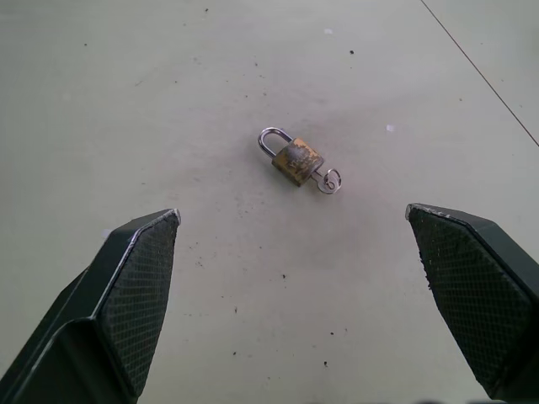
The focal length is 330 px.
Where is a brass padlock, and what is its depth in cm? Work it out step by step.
Position in the image: (298, 162)
Edges: (263, 131), (334, 192)
Span in the image = sqrt((334 - 263)**2 + (192 - 131)**2) = 94 px
Physical span ~ 6.0 cm
Depth = focal length * physical span / span in the image = 330 * 6.0 / 94 = 21.1 cm
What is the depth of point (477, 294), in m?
0.070
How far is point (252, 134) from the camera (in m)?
0.217
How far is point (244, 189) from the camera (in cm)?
20.1
